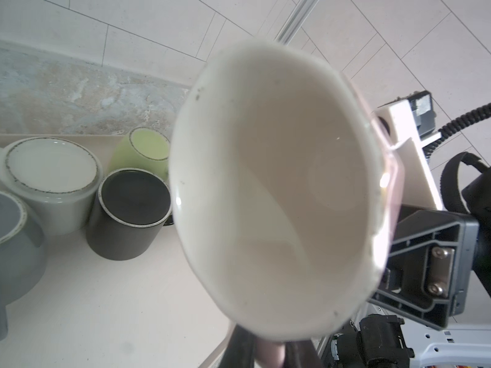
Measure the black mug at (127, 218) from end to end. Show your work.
Physical size ≈ 11.8 cm
Edges: (114, 259), (144, 170)
Size in pixels = √((144 - 114)² + (259 - 170)²) = 94 px
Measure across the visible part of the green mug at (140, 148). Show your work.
Physical size ≈ 5.9 cm
Edges: (138, 168), (144, 127)
Size in pixels = √((144 - 138)² + (168 - 127)²) = 41 px
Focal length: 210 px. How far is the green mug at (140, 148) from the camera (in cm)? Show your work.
Depth = focal length · physical size / size in pixels = 210 · 5.9 / 41 = 30.2 cm
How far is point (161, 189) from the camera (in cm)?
27.3
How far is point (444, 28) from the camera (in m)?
0.500
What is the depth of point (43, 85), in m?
0.346
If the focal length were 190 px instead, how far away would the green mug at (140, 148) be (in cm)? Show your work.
Depth = focal length · physical size / size in pixels = 190 · 5.9 / 41 = 27.3 cm
